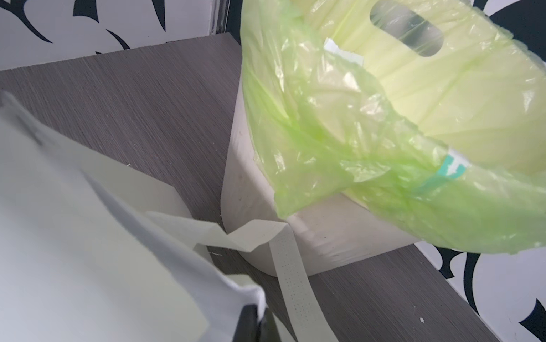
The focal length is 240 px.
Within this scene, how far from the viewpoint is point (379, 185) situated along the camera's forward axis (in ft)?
0.36

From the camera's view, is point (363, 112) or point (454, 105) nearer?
point (363, 112)

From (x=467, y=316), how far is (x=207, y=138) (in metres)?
0.55

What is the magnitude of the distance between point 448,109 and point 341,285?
10.50 inches

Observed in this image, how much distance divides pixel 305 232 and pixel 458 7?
26.9 cm

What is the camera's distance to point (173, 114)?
17.74 inches

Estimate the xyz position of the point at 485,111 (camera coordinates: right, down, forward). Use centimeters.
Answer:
(21.6, -5.6, 25.4)

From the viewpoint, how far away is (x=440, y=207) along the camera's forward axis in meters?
0.11

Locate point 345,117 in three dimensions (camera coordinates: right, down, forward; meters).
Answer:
(0.031, -0.021, 0.106)

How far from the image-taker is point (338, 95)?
10.6cm

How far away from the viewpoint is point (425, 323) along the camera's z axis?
0.39m

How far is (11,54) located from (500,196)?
68.1 cm

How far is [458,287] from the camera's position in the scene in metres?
0.47

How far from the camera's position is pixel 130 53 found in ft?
1.66

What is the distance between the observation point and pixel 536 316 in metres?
0.39

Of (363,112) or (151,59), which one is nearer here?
(363,112)

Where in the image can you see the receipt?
(46, 262)

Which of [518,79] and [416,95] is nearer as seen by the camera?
[518,79]
